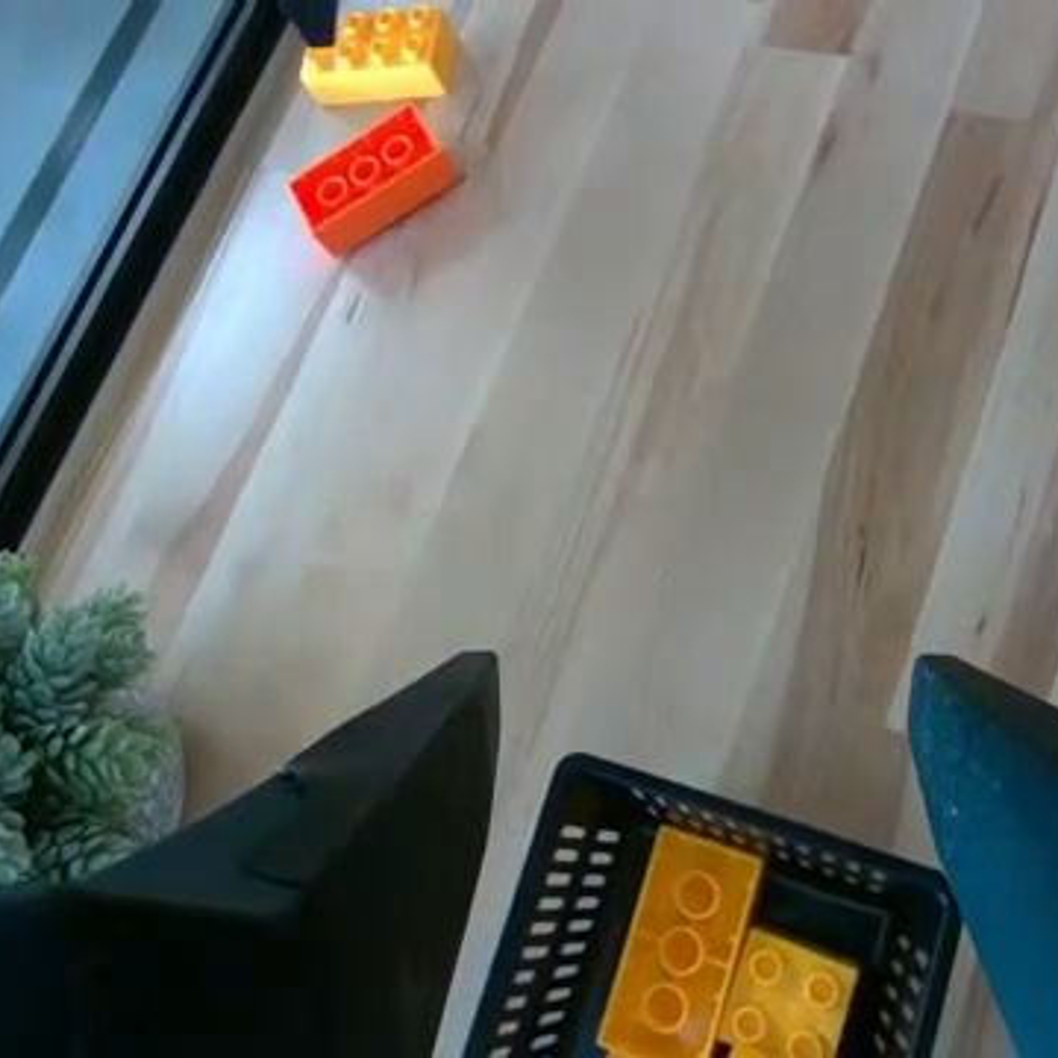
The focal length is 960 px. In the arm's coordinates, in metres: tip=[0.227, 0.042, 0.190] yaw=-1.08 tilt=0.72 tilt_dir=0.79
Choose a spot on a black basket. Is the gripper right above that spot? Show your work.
Black basket: pixel (827, 897)
Spot straight below the gripper: (835, 807)
Offset right in the image ≈ -0.004 m
Offset up in the image ≈ -0.026 m
Image right, in the arm's axes = (cos(yaw), sin(yaw)) = (cos(-1.08), sin(-1.08)) = (0.471, -0.882)
Image up, in the arm's axes = (-sin(yaw), cos(yaw)) = (0.882, 0.471)
Move = offset right * image right + offset up * image up = -0.004 * (0.471, -0.882) + (-0.026) * (0.882, 0.471) = (-0.025, -0.009) m
Goal = tip + move = (0.227, 0.042) + (-0.025, -0.009) = (0.202, 0.033) m
Distance to move = sqrt((-0.025)^2 + (-0.009)^2) = 0.027 m
Lined up (within 0.02 m)? 0.027 >= 0.02, so no
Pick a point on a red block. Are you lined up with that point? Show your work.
Red block: pixel (389, 171)
Spot straight below the gripper: (835, 807)
Offset right in the image ≈ -0.165 m
Offset up in the image ≈ 0.259 m
Image right, in the arm's axes = (cos(yaw), sin(yaw)) = (cos(-1.08), sin(-1.08)) = (0.471, -0.882)
Image up, in the arm's axes = (-sin(yaw), cos(yaw)) = (0.882, 0.471)
Move = offset right * image right + offset up * image up = -0.165 * (0.471, -0.882) + 0.259 * (0.882, 0.471) = (0.151, 0.268) m
Goal = tip + move = (0.227, 0.042) + (0.151, 0.268) = (0.378, 0.310) m
Distance to move = sqrt(0.151^2 + 0.268^2) = 0.308 m
Lined up (within 0.02 m)? 0.308 >= 0.02, so no
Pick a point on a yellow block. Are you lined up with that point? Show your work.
Yellow block: pixel (389, 60)
Spot straight below the gripper: (835, 807)
Offset right in the image ≈ -0.167 m
Offset up in the image ≈ 0.315 m
Image right, in the arm's axes = (cos(yaw), sin(yaw)) = (cos(-1.08), sin(-1.08)) = (0.471, -0.882)
Image up, in the arm's axes = (-sin(yaw), cos(yaw)) = (0.882, 0.471)
Move = offset right * image right + offset up * image up = -0.167 * (0.471, -0.882) + 0.315 * (0.882, 0.471) = (0.199, 0.296) m
Goal = tip + move = (0.227, 0.042) + (0.199, 0.296) = (0.426, 0.338) m
Distance to move = sqrt(0.199^2 + 0.296^2) = 0.357 m
Lined up (within 0.02 m)? 0.357 >= 0.02, so no
